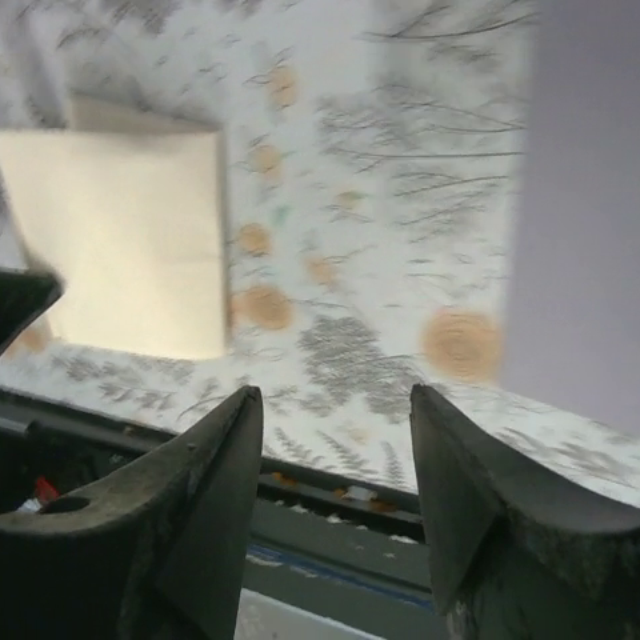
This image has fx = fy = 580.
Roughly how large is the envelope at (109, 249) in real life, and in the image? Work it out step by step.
Actual span ≈ 14.0 cm
Opposite edges: (104, 103), (113, 350)
Apparent span = √((113 − 104)² + (350 − 103)²) = 247 px
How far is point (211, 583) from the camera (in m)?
0.09
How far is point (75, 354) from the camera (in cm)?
40.8
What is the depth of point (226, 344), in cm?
33.9
